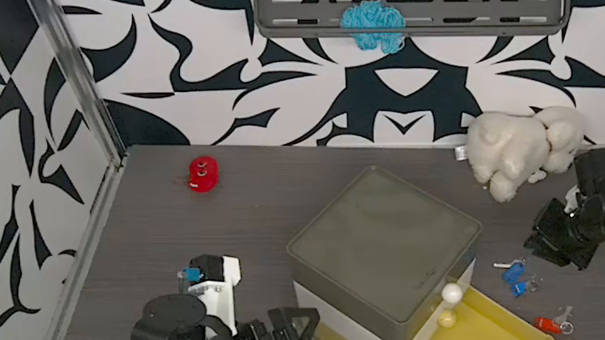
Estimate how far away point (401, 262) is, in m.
0.801
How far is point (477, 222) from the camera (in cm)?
84.5
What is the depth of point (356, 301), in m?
0.768
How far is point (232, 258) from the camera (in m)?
0.690
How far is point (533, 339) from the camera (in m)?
0.928
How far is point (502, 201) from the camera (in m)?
1.129
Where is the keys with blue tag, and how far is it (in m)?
(513, 271), 1.049 m
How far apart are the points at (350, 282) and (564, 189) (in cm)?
57.3
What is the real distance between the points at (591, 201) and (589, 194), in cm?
7.4
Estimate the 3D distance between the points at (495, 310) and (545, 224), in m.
0.157
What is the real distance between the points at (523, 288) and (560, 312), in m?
0.070
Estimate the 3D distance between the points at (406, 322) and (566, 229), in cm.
28.6
